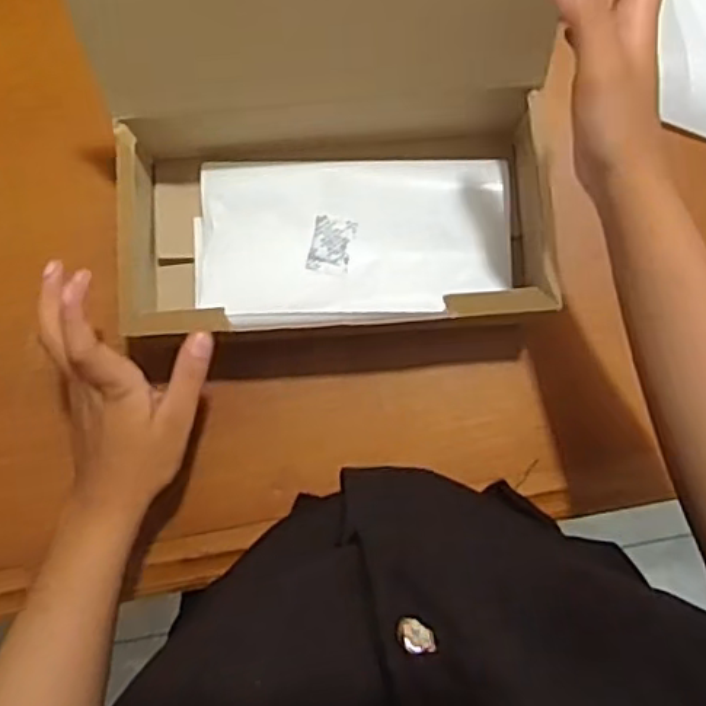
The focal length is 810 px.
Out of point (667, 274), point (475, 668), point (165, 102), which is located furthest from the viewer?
point (165, 102)

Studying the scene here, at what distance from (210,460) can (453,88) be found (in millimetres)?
300

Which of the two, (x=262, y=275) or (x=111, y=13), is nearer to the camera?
(x=111, y=13)

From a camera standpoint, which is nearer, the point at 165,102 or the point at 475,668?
the point at 475,668

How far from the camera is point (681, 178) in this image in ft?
1.966

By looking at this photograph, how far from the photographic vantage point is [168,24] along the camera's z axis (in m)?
0.433

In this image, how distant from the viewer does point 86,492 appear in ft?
1.495

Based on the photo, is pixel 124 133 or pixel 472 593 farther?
pixel 124 133

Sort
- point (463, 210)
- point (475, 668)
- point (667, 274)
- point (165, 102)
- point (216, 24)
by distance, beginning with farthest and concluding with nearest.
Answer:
point (463, 210) > point (165, 102) > point (216, 24) > point (667, 274) > point (475, 668)

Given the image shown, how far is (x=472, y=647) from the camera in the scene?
278 mm

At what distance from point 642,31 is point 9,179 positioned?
0.444 m

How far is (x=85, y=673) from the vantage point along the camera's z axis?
431mm

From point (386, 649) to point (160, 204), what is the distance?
0.405 metres

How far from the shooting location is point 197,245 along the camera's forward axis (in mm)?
575

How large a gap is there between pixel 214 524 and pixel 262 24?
1.097 feet

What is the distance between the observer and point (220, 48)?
45.3cm

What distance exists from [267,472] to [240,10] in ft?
1.002

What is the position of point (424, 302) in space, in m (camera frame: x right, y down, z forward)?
(0.048, -0.035, 0.554)

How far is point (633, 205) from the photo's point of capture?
0.390 m

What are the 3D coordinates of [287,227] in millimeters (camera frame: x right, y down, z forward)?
(-47, -89, 568)

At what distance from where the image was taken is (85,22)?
42.7 centimetres

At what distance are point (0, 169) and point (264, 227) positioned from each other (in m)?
0.205

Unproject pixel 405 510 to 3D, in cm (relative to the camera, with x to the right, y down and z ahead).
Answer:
(2.4, 7.2, 37.8)
